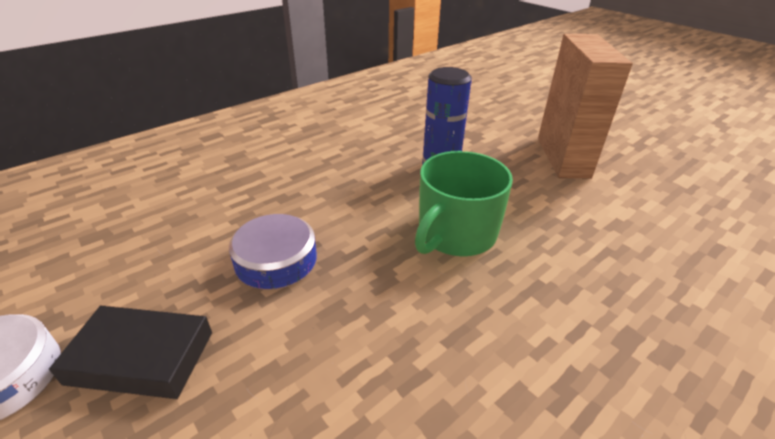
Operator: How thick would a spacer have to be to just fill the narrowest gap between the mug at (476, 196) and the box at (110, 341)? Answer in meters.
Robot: Approx. 0.200 m.
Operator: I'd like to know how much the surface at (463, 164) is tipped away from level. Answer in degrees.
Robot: Approx. 89°.
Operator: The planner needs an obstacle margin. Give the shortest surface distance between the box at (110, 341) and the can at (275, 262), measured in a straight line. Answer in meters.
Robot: Approx. 0.057 m.
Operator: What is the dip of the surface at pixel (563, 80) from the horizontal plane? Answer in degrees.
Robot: Approx. 90°.
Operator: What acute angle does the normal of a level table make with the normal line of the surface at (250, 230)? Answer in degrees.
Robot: Approx. 0°.
